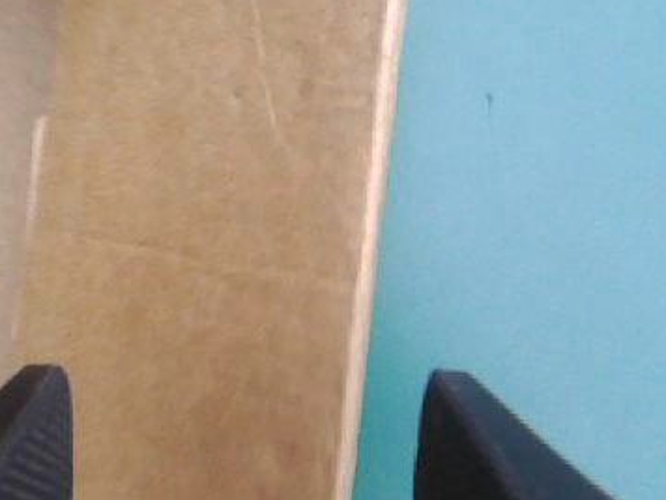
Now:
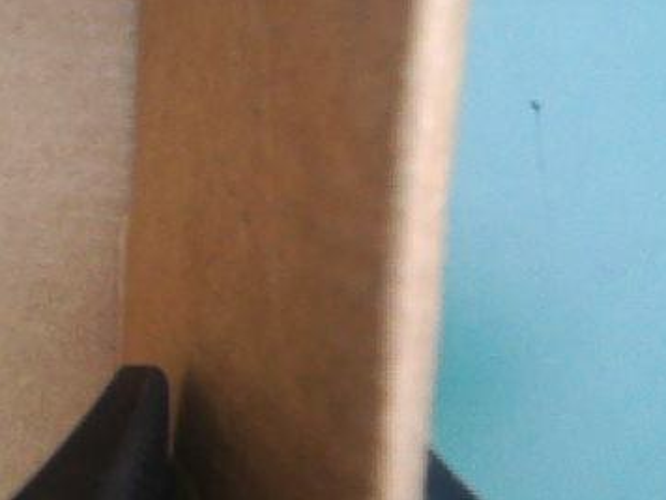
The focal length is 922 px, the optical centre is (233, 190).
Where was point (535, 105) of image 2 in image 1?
[490, 98]
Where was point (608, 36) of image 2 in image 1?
[538, 54]
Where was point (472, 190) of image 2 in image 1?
[451, 142]
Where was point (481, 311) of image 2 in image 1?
[455, 217]
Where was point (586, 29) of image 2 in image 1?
[524, 49]
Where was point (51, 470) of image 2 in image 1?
on the gripper
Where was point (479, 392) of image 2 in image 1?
[452, 267]
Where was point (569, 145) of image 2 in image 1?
[513, 117]
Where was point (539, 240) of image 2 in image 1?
[493, 175]
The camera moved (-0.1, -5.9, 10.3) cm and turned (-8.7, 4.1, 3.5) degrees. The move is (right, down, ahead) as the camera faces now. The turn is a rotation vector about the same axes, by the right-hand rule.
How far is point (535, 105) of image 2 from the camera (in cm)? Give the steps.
Match in image 1: (490, 98)
Lens distortion: small
Corrected for the turn = (490, 98) rotated by (8.7, -4.1, -3.5) degrees = (416, -58)
Parallax in y = -58 - 105 = -163 px
Pixels from centre = -58 - 190 = -248 px
Depth = (focal length * move down - pixels from centre * move ahead) / parallax = (922 * (-5.9) - (-248) * 10.3) / (-163) = (-5439.8 - (-2554.4)) / (-163) = -2885.4 / (-163) = 17.7 cm
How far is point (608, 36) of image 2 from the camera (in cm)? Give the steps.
Match in image 1: (538, 54)
Lens distortion: small
Corrected for the turn = (538, 54) rotated by (8.7, -4.1, -3.5) degrees = (463, -106)
Parallax in x = 463 - 608 = -145 px
Pixels from centre = 463 - 233 = 230 px
Depth = (focal length * move right - pixels from centre * move ahead) / parallax = (922 * (-0.1) - 230 * 10.3) / (-145) = (-92.2 - 2369) / (-145) = -2461.2 / (-145) = 17.0 cm
